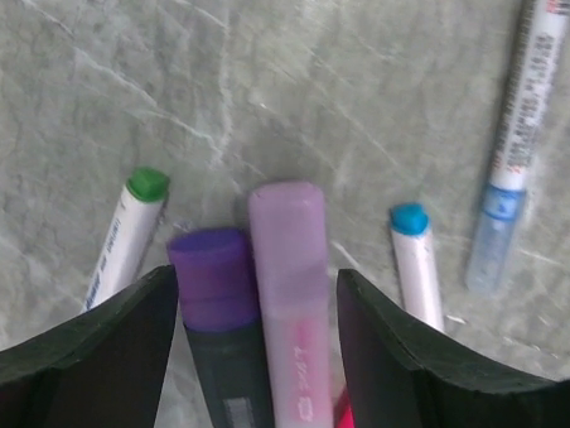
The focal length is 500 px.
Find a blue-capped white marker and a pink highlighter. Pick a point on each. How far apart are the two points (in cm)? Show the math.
Blue-capped white marker: at (416, 263), depth ≈ 17.0 cm
Pink highlighter: at (290, 315), depth ≈ 16.8 cm
Gap across the image ≈ 4.7 cm
Depth gap = 17.0 - 16.8 = 0.2 cm
Straight-line distance = √(gap across the image² + depth gap²) = √(4.7² + 0.2²) = 4.7 cm
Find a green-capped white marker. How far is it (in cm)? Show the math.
Position in the image: (126, 244)
Edges: (108, 235), (145, 249)
Size in pixels = √((145 - 108)² + (249 - 235)²) = 40 px
True size ≈ 1.3 cm
Distance = focal length × true size / size in pixels = 500 × 1.3 / 40 = 16.2 cm
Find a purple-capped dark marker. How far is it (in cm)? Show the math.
Position in the image: (221, 340)
Edges: (190, 352), (263, 336)
Size in pixels = √((263 - 190)² + (352 - 336)²) = 75 px
True size ≈ 2.6 cm
Distance = focal length × true size / size in pixels = 500 × 2.6 / 75 = 17.3 cm
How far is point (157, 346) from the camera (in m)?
0.124
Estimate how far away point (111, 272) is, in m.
0.165
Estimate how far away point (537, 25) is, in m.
0.140
